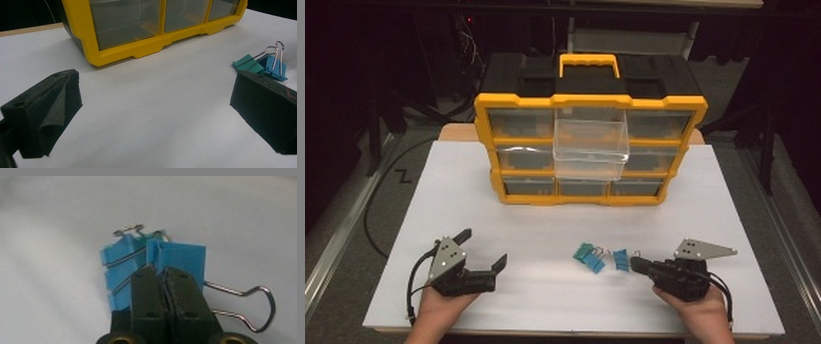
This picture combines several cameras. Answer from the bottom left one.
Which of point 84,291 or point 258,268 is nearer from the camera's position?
point 258,268

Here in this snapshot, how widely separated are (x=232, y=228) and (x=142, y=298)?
0.146 meters

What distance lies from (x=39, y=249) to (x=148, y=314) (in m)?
0.202

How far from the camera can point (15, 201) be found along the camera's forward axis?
33.7 cm

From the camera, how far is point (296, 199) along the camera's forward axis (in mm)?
228

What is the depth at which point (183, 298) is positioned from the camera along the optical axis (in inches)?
3.59

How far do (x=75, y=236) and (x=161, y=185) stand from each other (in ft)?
0.292

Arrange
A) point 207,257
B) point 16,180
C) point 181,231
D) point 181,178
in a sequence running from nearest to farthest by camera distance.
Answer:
point 207,257, point 181,231, point 181,178, point 16,180

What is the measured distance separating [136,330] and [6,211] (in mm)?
293

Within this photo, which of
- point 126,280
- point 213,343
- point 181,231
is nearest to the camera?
point 213,343

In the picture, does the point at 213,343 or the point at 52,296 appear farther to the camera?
the point at 52,296

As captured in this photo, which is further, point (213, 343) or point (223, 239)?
point (223, 239)

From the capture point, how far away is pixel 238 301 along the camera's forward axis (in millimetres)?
178

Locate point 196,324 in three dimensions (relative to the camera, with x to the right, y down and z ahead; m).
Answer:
(0.012, 0.016, 0.079)

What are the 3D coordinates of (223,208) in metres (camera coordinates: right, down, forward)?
(0.056, -0.038, 0.241)

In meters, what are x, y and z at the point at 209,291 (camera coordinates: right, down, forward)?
(0.036, 0.019, 0.188)

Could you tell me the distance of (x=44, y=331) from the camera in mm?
195

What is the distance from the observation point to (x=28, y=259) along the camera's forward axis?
0.256 m

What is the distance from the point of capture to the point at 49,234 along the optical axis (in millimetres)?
274

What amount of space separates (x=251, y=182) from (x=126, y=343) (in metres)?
0.217

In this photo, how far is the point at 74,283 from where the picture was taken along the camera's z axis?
0.220 metres

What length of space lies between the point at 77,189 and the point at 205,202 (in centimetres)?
13.7

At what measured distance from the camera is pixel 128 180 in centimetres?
30.9
